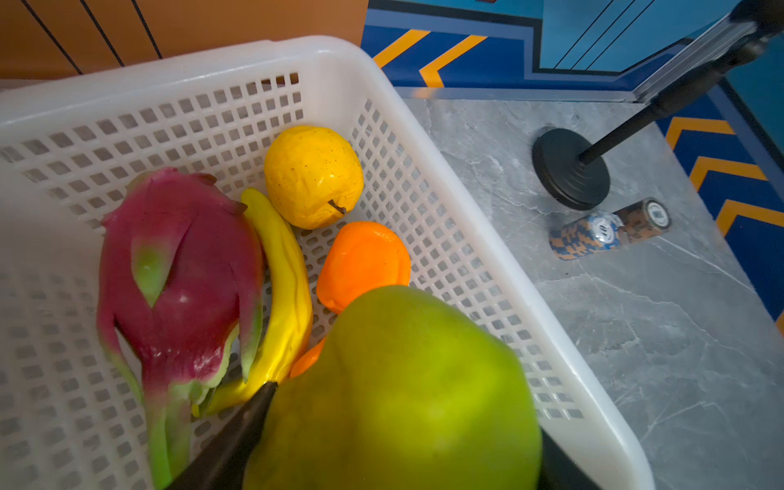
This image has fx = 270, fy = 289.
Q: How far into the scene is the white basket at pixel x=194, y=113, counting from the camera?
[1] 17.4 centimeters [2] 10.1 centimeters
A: [1]
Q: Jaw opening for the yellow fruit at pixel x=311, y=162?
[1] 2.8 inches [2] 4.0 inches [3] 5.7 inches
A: [1]
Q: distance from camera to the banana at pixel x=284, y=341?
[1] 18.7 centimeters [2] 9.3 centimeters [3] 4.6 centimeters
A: [1]
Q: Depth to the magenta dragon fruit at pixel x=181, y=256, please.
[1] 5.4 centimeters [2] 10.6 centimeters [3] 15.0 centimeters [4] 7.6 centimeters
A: [3]
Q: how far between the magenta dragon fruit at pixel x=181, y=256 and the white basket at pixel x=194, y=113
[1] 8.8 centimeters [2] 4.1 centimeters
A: [1]
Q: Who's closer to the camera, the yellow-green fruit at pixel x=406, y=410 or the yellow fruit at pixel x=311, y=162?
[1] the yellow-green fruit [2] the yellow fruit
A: [1]
